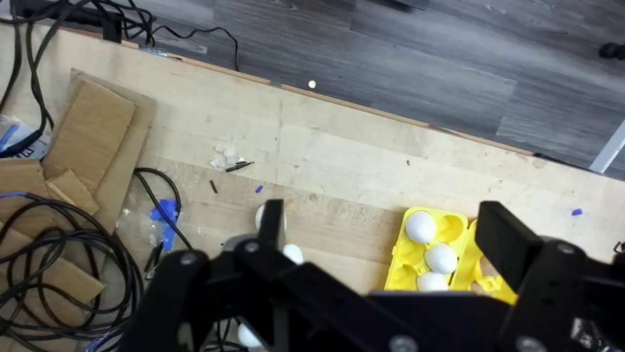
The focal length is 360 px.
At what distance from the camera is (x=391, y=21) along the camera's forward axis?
137.4cm

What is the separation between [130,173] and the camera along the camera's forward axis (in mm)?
498

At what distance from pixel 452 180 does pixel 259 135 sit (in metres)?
0.305

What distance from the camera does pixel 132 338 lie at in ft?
0.258

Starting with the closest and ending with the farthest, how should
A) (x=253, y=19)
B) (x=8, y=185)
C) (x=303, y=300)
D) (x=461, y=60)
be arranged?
(x=303, y=300) < (x=8, y=185) < (x=253, y=19) < (x=461, y=60)

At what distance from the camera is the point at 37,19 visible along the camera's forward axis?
1.490ft

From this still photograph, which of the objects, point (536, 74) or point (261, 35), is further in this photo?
point (536, 74)

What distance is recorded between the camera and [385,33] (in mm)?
1386

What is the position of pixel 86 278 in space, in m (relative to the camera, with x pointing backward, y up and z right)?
(-0.519, -0.147, -0.330)

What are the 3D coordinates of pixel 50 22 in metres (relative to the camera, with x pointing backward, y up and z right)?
(-0.462, 0.200, -0.341)

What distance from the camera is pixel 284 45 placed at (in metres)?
1.372

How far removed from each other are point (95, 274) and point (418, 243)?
47.9 centimetres

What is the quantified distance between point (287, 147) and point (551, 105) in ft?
4.788

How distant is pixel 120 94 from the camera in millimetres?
473

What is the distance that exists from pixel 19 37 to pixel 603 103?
1.935 m

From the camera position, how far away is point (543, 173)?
0.566 metres

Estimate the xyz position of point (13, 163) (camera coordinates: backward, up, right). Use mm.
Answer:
(-454, 17, -382)

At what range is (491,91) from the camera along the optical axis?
148.2 cm

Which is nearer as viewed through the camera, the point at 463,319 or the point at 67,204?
the point at 463,319

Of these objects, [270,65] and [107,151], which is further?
[270,65]

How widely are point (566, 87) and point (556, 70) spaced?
0.089m

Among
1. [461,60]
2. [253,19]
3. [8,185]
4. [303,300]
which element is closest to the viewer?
[303,300]

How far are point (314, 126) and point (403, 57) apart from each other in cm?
104.3
